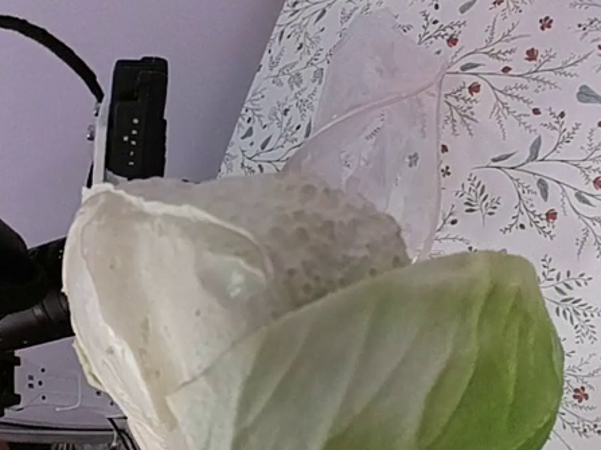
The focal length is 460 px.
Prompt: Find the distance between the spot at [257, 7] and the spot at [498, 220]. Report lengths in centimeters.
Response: Roughly 63 cm.

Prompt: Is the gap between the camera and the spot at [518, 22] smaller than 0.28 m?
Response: no

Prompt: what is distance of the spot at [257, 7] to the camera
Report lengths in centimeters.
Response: 80 cm from the camera.

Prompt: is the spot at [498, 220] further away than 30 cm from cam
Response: yes

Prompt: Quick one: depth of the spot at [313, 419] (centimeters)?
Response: The depth is 7 cm.

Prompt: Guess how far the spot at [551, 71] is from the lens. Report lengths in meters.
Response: 0.39 m, roughly.

